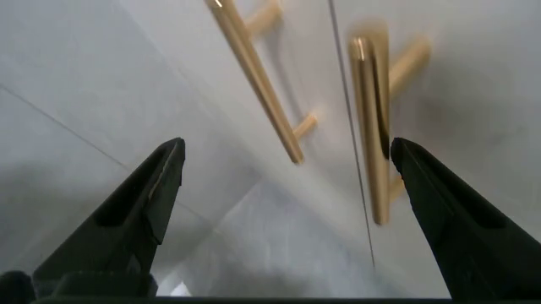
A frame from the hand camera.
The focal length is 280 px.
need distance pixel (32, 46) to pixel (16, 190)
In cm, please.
26.7
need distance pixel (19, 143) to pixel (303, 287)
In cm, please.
67.4
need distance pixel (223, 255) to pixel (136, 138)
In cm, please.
47.1
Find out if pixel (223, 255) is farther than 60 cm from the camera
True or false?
True
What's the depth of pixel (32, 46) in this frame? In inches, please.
15.5
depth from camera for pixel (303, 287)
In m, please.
0.713
